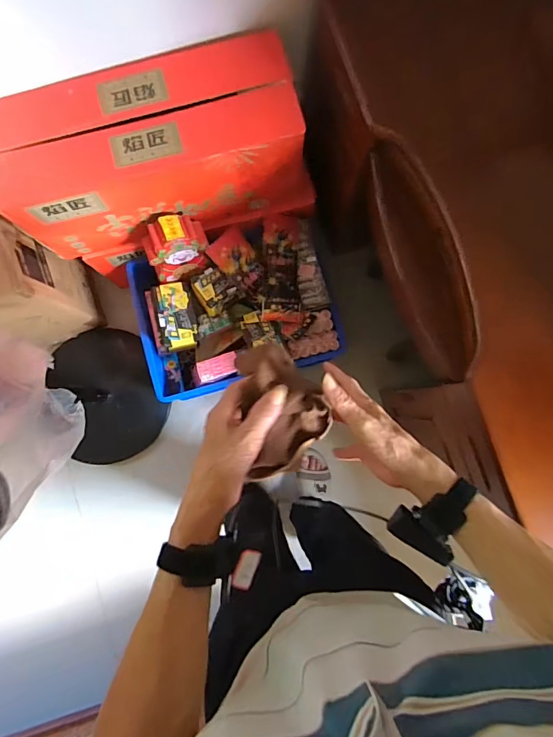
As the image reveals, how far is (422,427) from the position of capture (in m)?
1.014

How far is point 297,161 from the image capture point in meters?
0.986

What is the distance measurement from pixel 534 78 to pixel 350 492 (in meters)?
1.053

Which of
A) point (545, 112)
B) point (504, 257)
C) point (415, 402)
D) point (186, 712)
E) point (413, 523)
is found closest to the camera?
point (186, 712)

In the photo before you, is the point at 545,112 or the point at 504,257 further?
the point at 504,257

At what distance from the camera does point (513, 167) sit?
823 mm

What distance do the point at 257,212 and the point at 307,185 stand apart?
5.80 inches

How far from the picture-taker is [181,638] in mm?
387

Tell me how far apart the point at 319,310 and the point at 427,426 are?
39.3cm

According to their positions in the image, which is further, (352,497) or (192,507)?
(352,497)

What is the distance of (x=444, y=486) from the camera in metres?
0.450

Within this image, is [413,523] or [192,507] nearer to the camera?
[192,507]

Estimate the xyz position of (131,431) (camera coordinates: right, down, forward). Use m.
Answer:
(-0.512, 0.220, 1.539)

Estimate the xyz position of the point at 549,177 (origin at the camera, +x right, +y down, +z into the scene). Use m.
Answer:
(0.492, -0.345, 0.772)

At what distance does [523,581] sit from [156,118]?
0.951 meters

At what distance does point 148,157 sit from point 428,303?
0.610 meters

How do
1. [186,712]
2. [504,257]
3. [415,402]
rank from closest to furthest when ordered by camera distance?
1. [186,712]
2. [504,257]
3. [415,402]

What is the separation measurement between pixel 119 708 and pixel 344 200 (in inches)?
45.31

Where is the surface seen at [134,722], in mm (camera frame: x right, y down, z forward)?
(-110, 273, 349)

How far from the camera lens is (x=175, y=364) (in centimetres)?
123.8

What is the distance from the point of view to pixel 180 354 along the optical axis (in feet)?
4.062

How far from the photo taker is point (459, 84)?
2.745 feet

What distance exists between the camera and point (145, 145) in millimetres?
822
